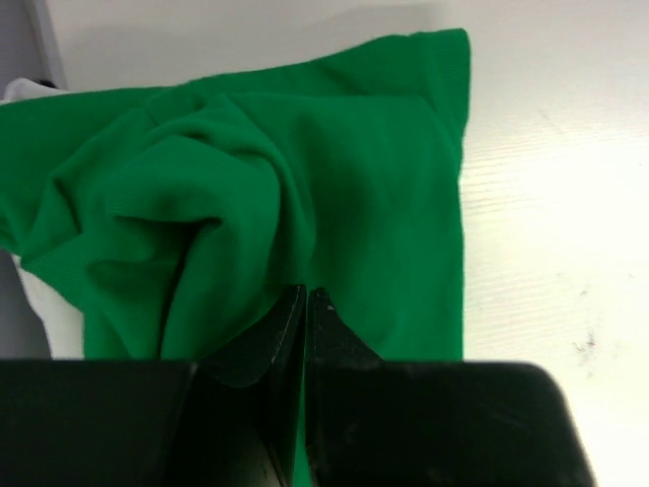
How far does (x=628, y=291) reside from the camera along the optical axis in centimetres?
24.9

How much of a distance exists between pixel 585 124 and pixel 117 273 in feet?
0.85

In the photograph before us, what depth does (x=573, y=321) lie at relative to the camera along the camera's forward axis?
0.25 metres

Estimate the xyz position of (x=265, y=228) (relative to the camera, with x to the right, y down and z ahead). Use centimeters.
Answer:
(-1.9, -0.7, 13.6)

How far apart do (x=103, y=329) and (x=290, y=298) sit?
0.211ft

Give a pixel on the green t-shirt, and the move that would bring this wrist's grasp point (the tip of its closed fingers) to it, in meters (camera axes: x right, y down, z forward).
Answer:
(335, 152), offset (0.011, -0.056, 0.012)

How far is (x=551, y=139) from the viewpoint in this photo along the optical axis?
0.759 feet

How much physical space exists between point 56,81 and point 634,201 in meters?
0.34

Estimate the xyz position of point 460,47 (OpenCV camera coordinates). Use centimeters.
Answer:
(6.5, -9.3, 18.0)

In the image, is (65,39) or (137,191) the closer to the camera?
(137,191)

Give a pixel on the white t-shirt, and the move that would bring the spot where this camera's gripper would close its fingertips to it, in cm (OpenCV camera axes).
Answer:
[46, 304], offset (-11.8, 0.8, 2.7)

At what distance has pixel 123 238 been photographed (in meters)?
0.12

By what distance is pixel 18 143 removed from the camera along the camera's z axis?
0.499 feet

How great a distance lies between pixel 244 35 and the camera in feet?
0.70

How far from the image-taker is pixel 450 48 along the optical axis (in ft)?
0.59

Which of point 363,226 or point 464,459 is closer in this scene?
point 464,459

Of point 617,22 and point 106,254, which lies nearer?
point 106,254

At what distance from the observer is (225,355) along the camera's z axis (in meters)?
0.08

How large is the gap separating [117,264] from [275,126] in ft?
0.26
